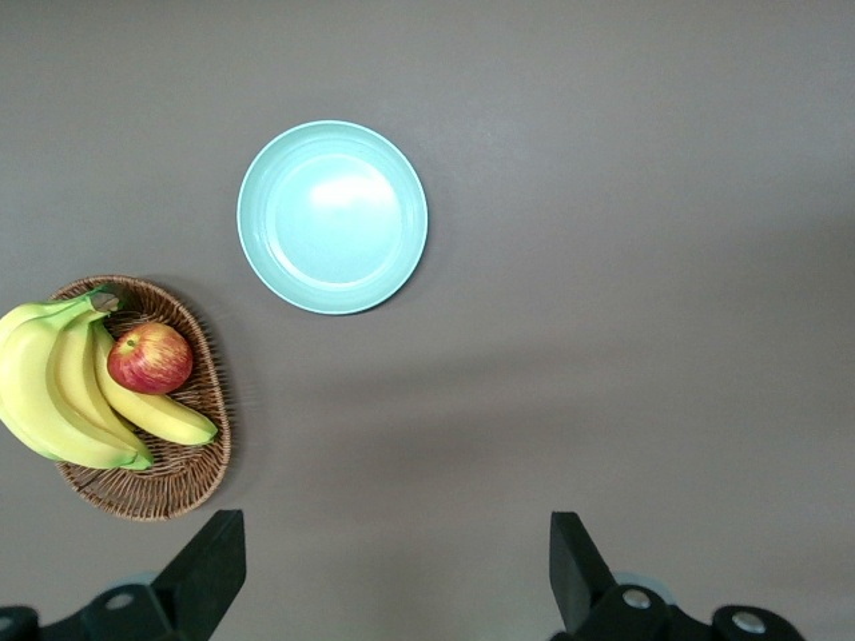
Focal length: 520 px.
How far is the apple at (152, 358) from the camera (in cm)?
49.9
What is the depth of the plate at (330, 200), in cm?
53.3
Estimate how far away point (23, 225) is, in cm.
56.5
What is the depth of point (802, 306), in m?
0.566
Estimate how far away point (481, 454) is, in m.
0.596
